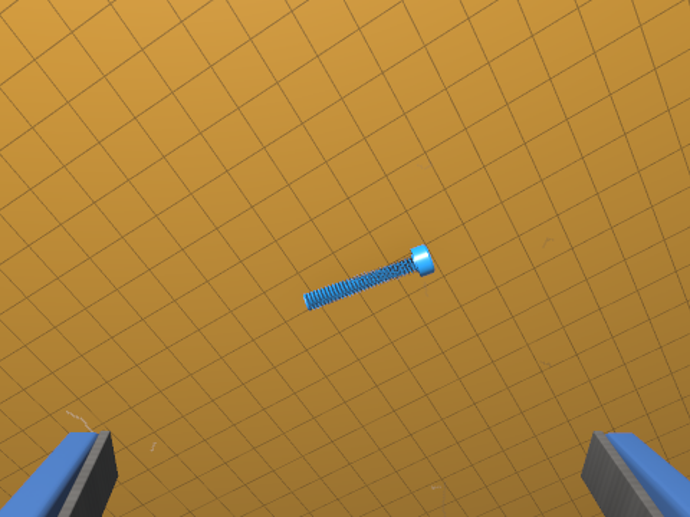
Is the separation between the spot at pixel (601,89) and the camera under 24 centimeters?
Yep
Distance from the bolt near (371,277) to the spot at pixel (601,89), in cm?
8.4 centimeters
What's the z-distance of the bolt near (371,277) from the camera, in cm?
16.5 centimeters
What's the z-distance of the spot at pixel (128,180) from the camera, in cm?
15.4 centimeters
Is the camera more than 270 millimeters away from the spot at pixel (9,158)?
Nope
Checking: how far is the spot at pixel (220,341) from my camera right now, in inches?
7.0 inches
